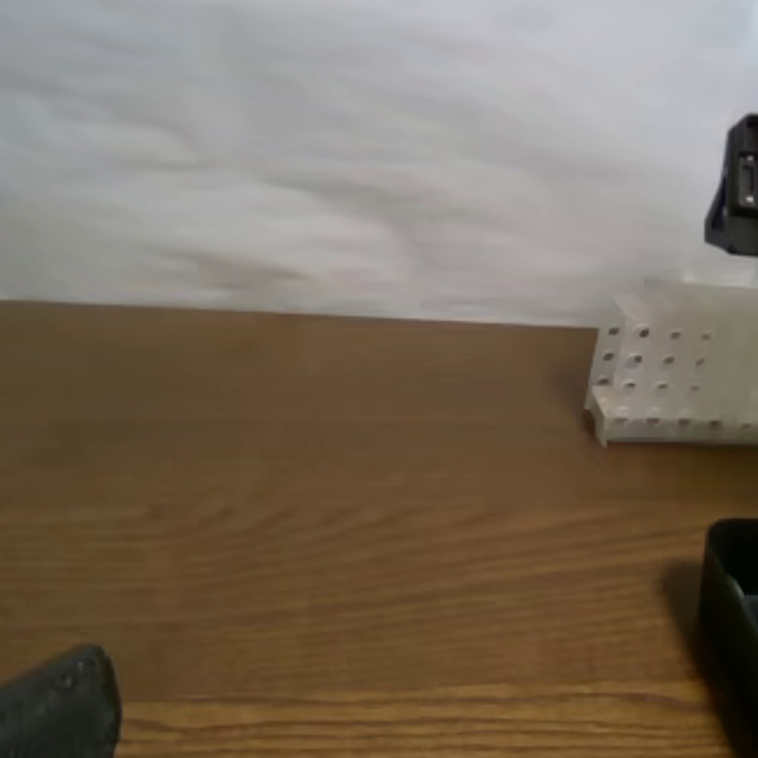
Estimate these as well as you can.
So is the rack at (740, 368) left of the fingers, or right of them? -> right
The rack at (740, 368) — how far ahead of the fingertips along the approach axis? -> ~0.381 meters
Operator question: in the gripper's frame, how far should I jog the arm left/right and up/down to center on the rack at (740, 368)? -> 0.156 meters to the right / 0.113 meters down
